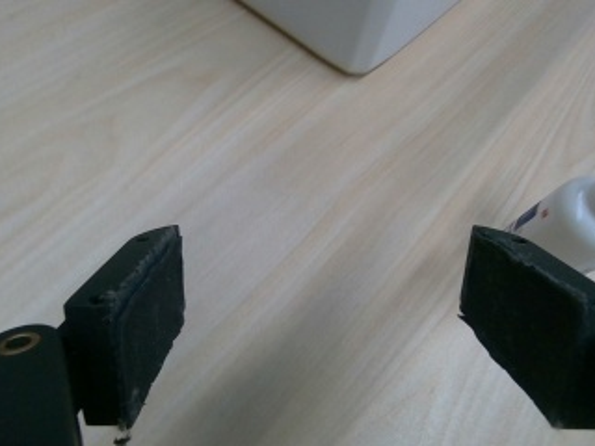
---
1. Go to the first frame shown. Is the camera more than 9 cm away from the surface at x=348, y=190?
Yes
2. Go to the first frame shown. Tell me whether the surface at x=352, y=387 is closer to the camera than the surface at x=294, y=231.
Yes
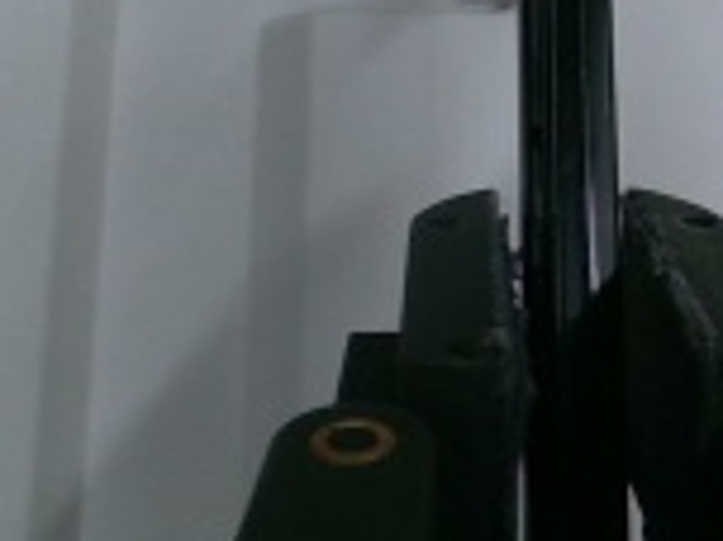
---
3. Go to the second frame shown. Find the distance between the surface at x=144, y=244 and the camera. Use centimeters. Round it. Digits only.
14
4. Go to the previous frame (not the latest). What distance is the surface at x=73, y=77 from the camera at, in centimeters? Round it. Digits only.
20
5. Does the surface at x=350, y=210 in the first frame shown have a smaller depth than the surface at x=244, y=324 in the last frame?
No
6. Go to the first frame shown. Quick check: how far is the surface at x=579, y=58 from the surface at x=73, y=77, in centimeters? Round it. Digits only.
30
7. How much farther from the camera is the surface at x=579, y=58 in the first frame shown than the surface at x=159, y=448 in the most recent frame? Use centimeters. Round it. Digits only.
12
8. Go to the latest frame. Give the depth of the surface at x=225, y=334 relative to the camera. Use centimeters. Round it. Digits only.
14
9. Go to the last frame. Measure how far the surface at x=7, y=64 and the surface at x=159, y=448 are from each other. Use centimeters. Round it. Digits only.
5
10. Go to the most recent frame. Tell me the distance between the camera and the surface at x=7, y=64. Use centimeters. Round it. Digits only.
14
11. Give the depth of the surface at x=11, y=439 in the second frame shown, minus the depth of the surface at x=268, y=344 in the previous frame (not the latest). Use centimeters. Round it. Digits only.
-2
